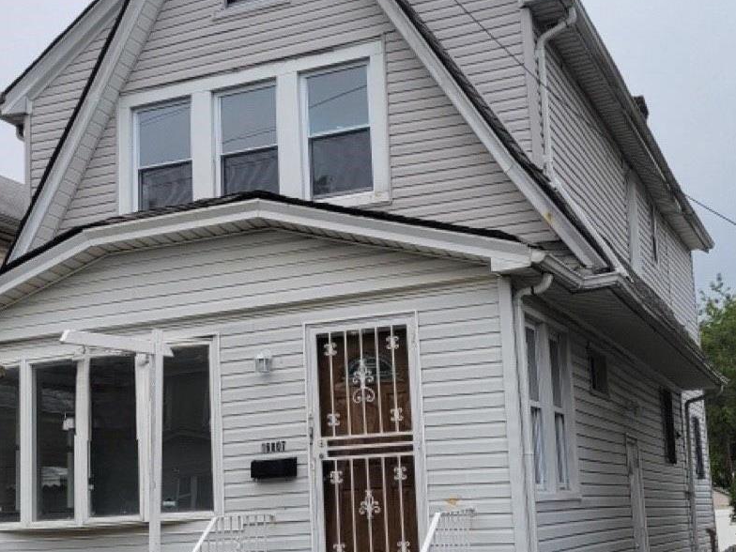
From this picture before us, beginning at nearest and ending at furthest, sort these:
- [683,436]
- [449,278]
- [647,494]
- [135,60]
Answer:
[449,278] → [135,60] → [647,494] → [683,436]

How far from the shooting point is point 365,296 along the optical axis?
34.5ft

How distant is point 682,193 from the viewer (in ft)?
63.0

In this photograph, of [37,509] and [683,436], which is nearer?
[37,509]

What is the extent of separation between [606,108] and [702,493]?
35.9ft

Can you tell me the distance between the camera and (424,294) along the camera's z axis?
10.3m

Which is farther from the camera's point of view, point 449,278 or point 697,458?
point 697,458

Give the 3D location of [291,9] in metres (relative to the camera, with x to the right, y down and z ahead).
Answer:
(-0.82, -2.82, 12.59)

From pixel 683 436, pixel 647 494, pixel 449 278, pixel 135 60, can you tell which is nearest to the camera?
pixel 449 278

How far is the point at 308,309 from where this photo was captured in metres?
10.7

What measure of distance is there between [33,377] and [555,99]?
6207mm

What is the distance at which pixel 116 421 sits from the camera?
1131 centimetres

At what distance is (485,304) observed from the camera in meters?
10.0

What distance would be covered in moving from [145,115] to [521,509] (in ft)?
21.0

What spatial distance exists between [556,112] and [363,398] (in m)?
4.18

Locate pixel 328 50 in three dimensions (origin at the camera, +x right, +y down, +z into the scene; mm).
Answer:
(-418, -2339, 12310)

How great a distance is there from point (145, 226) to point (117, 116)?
98.9 inches

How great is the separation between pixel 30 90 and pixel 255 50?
3.35m

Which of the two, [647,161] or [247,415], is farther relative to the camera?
[647,161]

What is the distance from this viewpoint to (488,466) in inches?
387

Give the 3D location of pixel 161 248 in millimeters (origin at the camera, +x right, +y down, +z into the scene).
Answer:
(-2009, -271, 11400)

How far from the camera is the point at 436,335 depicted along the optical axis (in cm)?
1020

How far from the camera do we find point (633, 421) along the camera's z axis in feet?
50.4
